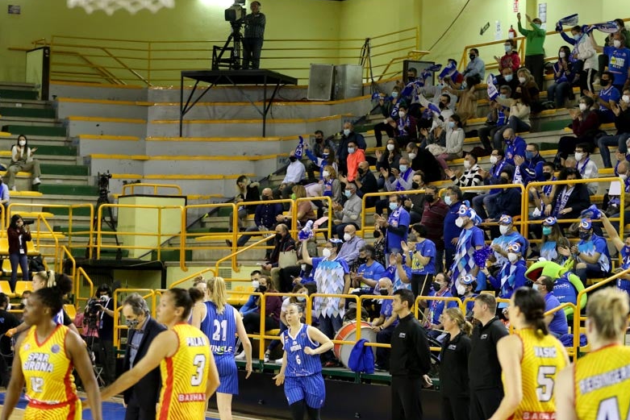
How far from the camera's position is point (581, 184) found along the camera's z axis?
56.8 ft

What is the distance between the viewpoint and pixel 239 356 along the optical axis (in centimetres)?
1887

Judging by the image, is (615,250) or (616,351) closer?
(616,351)

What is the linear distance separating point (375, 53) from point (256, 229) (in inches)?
478

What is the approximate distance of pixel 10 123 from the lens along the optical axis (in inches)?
1266

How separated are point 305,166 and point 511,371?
66.1 ft

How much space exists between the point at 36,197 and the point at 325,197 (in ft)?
33.9

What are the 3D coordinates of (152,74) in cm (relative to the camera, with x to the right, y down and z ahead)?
(-475, -395, 3583)

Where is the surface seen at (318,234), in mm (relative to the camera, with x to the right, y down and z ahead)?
(61, 455, 23029)

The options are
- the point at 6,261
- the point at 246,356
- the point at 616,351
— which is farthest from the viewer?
the point at 6,261

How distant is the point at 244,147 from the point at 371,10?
670cm

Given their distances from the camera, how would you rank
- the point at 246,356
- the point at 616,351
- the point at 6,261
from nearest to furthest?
the point at 616,351
the point at 246,356
the point at 6,261

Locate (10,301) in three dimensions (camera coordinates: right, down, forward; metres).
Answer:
(-5.97, 1.79, 24.24)

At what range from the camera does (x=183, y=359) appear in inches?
345

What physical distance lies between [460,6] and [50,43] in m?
11.5

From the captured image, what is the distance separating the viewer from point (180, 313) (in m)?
8.60

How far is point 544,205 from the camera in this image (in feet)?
57.5

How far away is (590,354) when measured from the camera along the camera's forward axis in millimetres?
5657

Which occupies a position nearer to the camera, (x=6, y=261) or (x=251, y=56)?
(x=6, y=261)

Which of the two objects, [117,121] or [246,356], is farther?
[117,121]

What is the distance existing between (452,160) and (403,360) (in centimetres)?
1058

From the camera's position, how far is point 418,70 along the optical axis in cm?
2934

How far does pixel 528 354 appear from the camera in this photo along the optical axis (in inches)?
297
